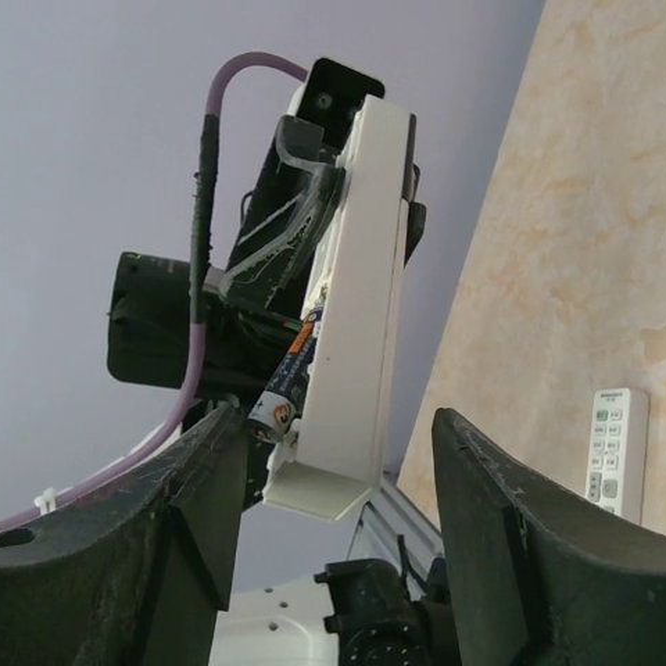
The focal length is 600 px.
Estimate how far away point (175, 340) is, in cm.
33.2
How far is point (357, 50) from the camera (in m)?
0.713
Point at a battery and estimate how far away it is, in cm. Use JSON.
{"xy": [280, 401], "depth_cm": 15.2}
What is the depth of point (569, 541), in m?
0.070
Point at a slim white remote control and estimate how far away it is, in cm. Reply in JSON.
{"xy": [615, 471], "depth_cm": 41.2}
